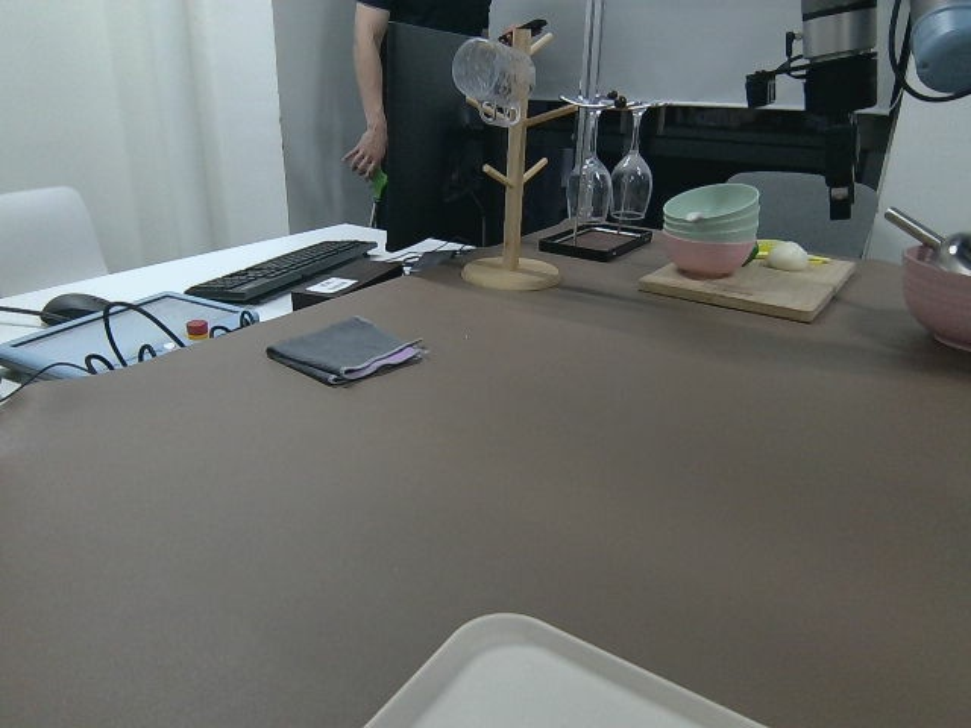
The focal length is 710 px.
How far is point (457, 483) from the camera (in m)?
0.527
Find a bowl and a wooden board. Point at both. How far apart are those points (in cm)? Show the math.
Bowl: at (703, 258), depth ≈ 100.0 cm
Wooden board: at (760, 288), depth ≈ 98.3 cm
Difference across the image ≈ 8.7 cm
Depth difference = 100.0 - 98.3 = 1.7 cm
Total distance = √(difference across the image² + depth difference²) = √(8.7² + 1.7²) = 8.9 cm
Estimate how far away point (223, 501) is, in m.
0.497
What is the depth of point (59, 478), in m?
0.518
